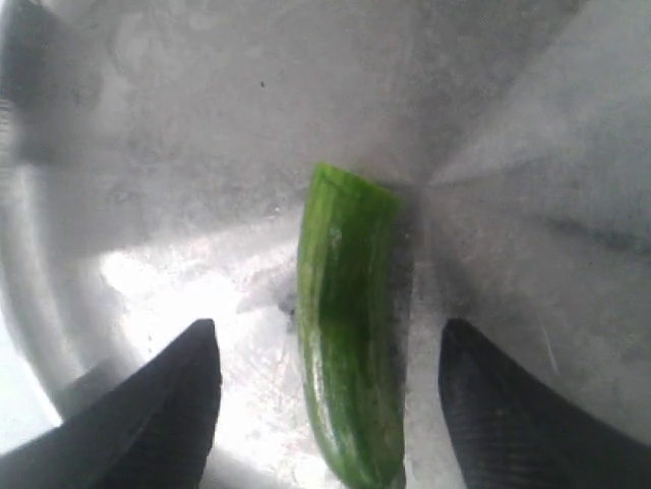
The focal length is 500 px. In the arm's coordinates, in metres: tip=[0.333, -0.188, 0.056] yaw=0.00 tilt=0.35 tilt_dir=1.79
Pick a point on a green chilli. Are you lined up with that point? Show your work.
Green chilli: pixel (350, 326)
Going straight down, the gripper lands at: (331, 351)
Error right in the picture ≈ 0.004 m
Error up in the picture ≈ 0.006 m
Picture right, in the arm's axes = (cos(yaw), sin(yaw)) = (cos(0.00), sin(0.00)) = (1.000, 0.000)
Picture up, in the arm's axes = (-sin(yaw), cos(yaw)) = (0.000, 1.000)
Move = error right · picture right + error up · picture up = 0.004 · (1.000, 0.000) + 0.006 · (0.000, 1.000) = (0.004, 0.006) m
Goal = tip + move = (0.333, -0.188) + (0.004, 0.006) = (0.337, -0.182) m
Length of the move = √(0.004² + 0.006²) = 0.007 m
Lined up (within 0.02 m)? 0.007 < 0.02, so yes
